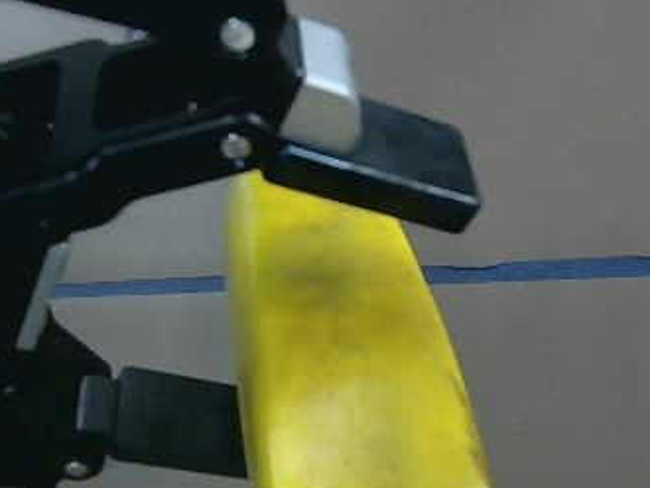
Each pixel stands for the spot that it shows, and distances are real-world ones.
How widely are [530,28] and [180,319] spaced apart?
0.24 meters

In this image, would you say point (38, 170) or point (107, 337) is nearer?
point (38, 170)

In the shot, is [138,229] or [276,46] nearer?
[276,46]

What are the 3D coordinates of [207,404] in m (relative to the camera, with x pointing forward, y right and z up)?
(0.216, -0.028, -0.038)

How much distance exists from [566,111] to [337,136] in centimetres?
32.2

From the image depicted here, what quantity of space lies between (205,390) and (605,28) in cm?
32.2

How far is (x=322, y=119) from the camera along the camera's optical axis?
0.464 ft

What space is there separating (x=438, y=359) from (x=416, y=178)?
0.097 feet

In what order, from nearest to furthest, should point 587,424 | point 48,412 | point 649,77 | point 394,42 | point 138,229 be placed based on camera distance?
point 48,412 < point 587,424 < point 649,77 < point 394,42 < point 138,229

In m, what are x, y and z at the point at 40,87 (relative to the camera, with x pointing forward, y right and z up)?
(0.149, -0.047, 0.026)

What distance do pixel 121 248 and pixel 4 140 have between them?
0.43m

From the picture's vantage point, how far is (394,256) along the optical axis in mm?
159

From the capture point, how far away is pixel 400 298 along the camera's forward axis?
15.3 cm

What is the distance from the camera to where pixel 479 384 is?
395 millimetres

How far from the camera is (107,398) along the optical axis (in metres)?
0.21

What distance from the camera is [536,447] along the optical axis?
369 millimetres

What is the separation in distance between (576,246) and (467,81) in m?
0.12

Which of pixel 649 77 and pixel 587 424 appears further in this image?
pixel 649 77

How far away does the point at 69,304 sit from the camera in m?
0.56

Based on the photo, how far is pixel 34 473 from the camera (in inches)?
7.75

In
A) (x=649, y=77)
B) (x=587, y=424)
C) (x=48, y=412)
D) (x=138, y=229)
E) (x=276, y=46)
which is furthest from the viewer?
(x=138, y=229)

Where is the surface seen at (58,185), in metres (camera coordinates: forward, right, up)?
(0.142, -0.042, 0.009)

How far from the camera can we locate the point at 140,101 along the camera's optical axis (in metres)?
0.14
